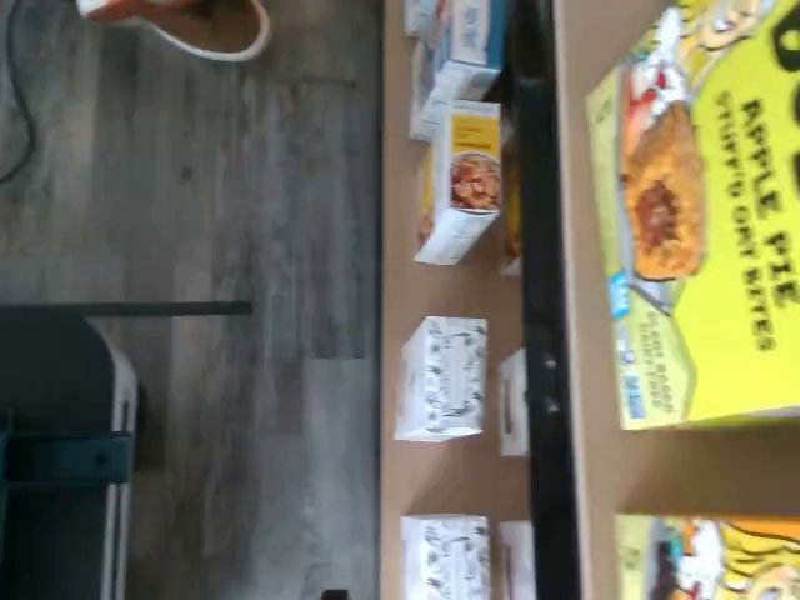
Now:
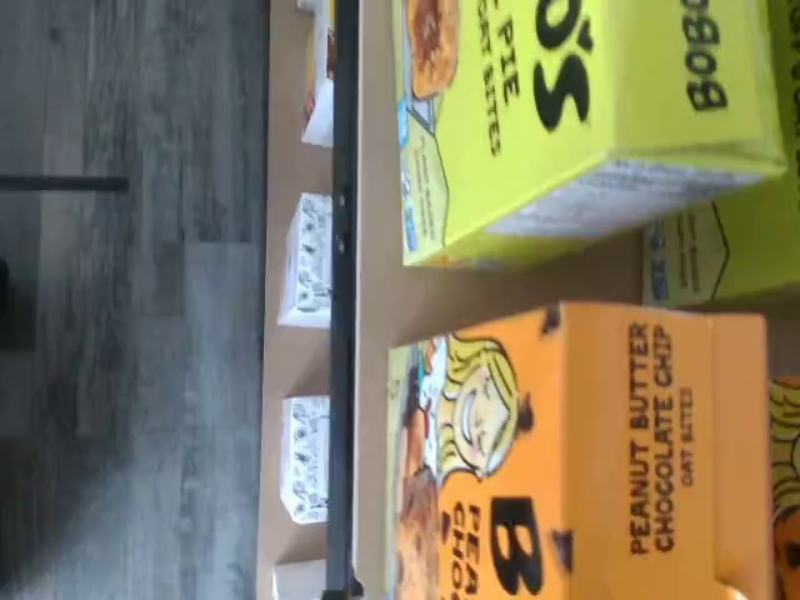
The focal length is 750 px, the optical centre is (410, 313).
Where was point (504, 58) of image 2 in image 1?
[775, 265]
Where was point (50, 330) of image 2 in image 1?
[179, 449]
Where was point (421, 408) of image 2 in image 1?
[684, 588]
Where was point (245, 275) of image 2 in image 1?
[360, 391]
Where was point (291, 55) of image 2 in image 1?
[404, 182]
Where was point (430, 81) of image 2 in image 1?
[663, 266]
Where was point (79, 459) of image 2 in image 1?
[204, 578]
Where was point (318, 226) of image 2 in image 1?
[444, 347]
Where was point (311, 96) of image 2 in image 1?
[429, 221]
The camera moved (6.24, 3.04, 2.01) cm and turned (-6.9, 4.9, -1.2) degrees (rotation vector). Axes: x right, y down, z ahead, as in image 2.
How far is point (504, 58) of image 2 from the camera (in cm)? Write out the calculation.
In image 1: (775, 265)
Lens distortion: small
Without the rotation = (775, 265) rotated by (6.9, -4.9, 1.2) degrees = (705, 183)
Disparity in x = 705 - 504 = 201 px
Pixels from centre = 705 - 410 = 295 px
Depth = (focal length · move right - pixels from centre · move ahead) / disparity = (750 · 6.24 - 295 · 2.01) / 201 = (4680 - 592.95) / 201 = 4087.05 / 201 = 20.3 cm
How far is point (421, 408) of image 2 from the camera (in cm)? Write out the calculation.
In image 1: (684, 588)
Lens distortion: small
Without the rotation = (684, 588) rotated by (6.9, -4.9, 1.2) degrees = (601, 488)
Disparity in x = 601 - 421 = 180 px
Pixels from centre = 601 - 410 = 191 px
Depth = (focal length · move right - pixels from centre · move ahead) / disparity = (750 · 6.24 - 191 · 2.01) / 180 = (4680 - 383.91) / 180 = 4296.09 / 180 = 23.9 cm
